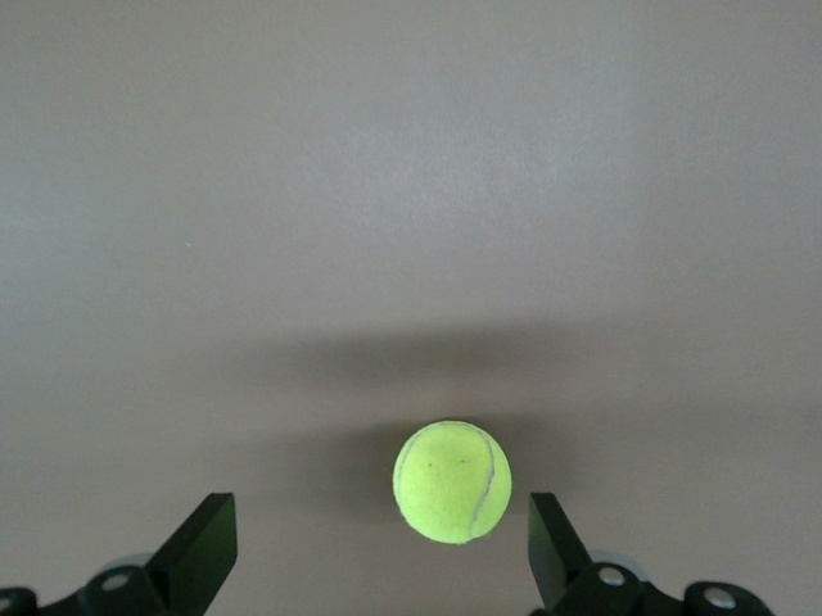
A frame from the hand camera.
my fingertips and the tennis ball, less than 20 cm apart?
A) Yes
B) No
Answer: A
